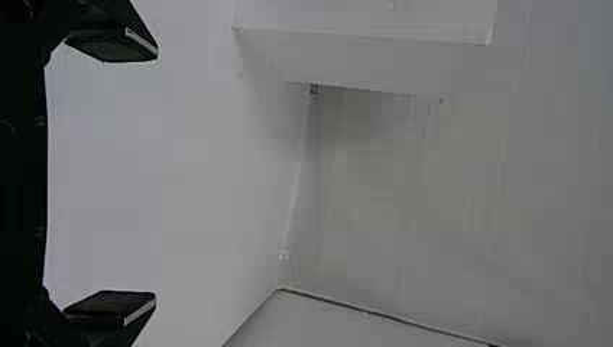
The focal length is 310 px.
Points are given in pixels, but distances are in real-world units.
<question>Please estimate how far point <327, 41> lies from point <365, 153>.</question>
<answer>about 0.538 m</answer>
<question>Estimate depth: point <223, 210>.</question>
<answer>about 0.605 m</answer>
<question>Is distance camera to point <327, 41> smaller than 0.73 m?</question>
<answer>yes</answer>
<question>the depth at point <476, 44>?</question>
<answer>about 0.429 m</answer>
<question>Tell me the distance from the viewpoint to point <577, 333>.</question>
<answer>about 0.863 m</answer>
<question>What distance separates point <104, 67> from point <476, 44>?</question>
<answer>about 0.461 m</answer>
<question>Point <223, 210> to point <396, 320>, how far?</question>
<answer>about 0.685 m</answer>
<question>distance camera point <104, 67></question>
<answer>about 0.315 m</answer>
